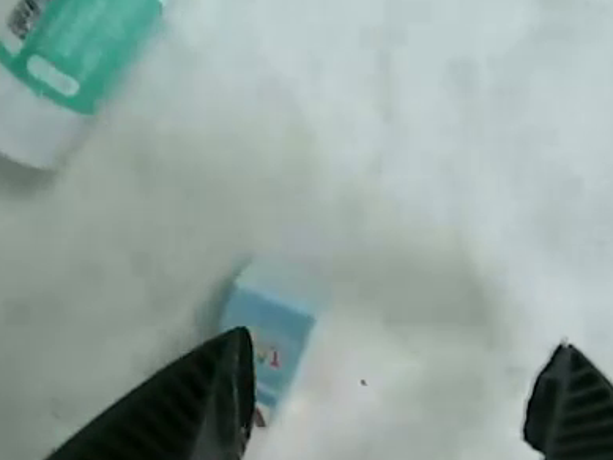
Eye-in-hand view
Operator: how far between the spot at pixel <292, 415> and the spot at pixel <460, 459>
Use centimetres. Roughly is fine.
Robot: ~4 centimetres
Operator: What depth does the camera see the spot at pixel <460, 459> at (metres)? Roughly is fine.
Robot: ~0.15 metres
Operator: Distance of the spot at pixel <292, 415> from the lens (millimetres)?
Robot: ~154 millimetres
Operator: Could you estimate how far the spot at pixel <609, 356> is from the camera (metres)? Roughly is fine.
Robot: ~0.15 metres
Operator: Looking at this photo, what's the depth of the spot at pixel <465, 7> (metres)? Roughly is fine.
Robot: ~0.14 metres
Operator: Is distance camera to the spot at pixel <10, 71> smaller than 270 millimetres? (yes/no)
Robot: yes
